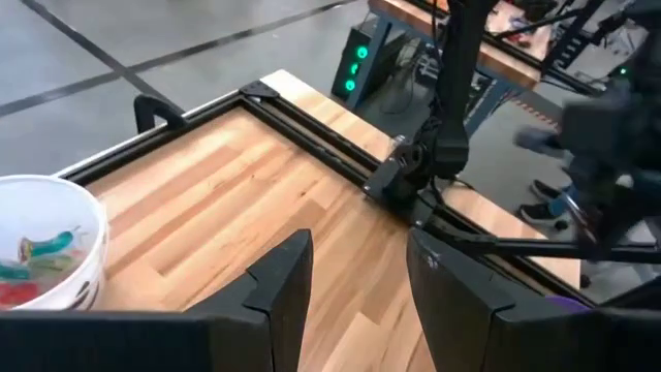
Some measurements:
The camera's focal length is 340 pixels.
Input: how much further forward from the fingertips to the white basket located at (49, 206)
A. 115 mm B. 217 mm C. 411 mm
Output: B. 217 mm
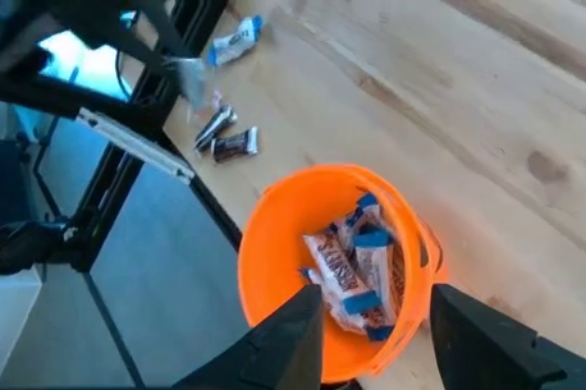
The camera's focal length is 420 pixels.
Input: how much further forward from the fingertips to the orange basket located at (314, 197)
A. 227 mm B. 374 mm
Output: A. 227 mm
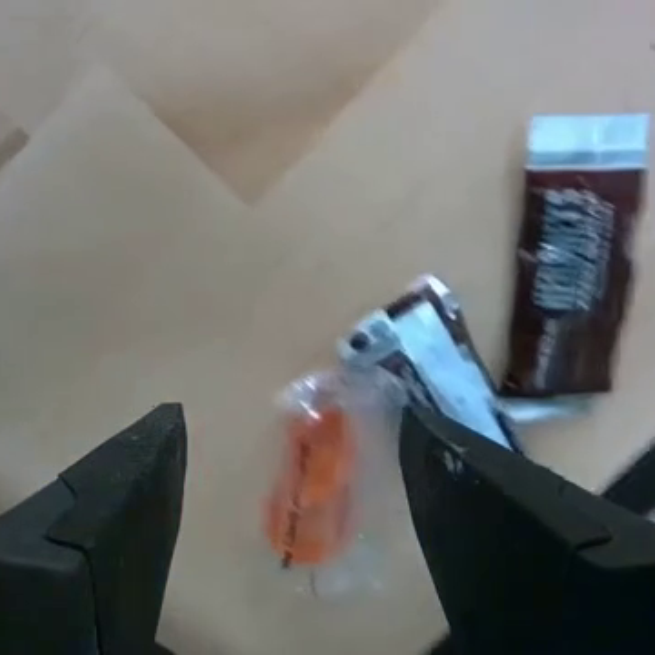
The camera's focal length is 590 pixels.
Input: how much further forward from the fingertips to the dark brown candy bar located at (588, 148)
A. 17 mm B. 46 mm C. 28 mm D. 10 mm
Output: B. 46 mm
